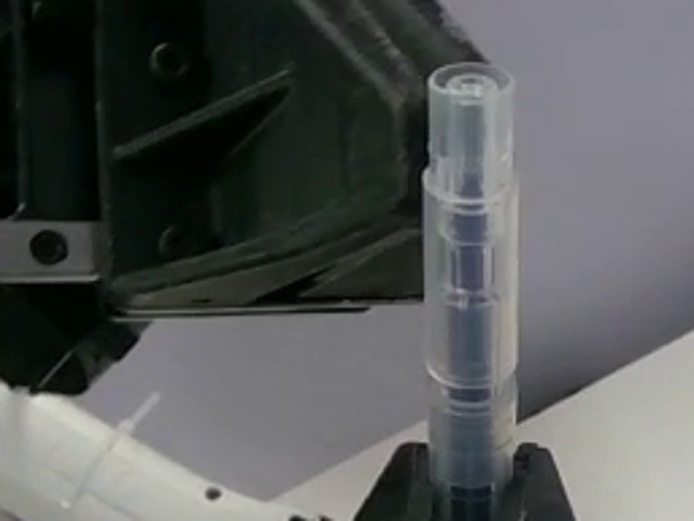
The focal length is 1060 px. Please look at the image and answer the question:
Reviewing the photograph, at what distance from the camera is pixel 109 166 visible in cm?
17.6

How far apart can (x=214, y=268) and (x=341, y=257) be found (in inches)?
0.85

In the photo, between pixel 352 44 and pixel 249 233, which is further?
pixel 249 233

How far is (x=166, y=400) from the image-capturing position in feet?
2.576

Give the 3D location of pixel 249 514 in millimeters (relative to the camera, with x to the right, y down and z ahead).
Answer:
(-42, 113, 476)

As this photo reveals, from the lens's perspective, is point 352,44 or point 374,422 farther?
point 374,422

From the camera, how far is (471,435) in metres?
0.118

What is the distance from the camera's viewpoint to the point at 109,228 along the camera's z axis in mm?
175

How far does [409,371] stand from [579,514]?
19.5 cm

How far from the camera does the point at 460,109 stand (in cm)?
10.5

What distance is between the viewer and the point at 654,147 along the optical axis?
69.1 centimetres

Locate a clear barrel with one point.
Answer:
(471, 295)

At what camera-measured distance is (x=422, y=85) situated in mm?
120

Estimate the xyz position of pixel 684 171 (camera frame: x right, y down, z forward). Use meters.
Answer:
(0.228, -0.061, 0.698)

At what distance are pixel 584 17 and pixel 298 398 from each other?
1.099ft

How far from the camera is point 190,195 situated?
178 mm

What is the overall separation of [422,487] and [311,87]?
5.2 cm

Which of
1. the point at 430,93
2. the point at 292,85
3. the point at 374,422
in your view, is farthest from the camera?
the point at 374,422
